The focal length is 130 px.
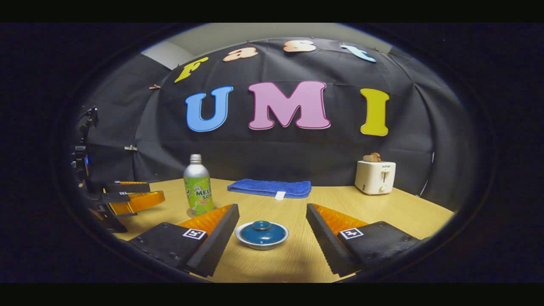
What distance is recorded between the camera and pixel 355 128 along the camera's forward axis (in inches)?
18.88

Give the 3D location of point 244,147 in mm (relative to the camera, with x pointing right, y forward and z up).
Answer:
(-135, 604, 84)

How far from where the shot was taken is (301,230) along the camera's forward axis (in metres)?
0.238

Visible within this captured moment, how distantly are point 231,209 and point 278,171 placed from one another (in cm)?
48.7

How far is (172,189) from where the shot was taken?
1.415 ft

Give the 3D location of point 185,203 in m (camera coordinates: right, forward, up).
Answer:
(-0.278, 0.319, -0.148)

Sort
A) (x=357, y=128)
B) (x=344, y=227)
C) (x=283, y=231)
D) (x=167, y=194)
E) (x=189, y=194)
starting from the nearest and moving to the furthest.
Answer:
(x=344, y=227) → (x=283, y=231) → (x=189, y=194) → (x=167, y=194) → (x=357, y=128)

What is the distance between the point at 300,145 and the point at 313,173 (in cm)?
16.2

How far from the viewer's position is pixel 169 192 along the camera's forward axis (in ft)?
1.262

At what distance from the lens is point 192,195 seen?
0.235m

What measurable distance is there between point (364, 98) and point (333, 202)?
0.576 meters

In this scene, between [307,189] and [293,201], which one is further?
[307,189]

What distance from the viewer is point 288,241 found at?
0.198m

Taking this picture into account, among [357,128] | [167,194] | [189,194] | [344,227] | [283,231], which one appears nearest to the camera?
[344,227]

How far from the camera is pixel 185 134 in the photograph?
1.956 feet

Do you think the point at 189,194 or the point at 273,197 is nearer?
the point at 189,194

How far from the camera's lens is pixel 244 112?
0.551 m

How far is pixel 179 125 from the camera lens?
22.13 inches

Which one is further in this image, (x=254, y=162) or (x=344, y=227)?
(x=254, y=162)

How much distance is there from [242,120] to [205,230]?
573mm

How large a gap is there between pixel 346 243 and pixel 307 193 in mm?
446

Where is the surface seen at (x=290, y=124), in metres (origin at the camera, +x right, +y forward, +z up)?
(0.077, 0.538, 0.191)

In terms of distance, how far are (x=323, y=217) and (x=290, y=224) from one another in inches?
7.59
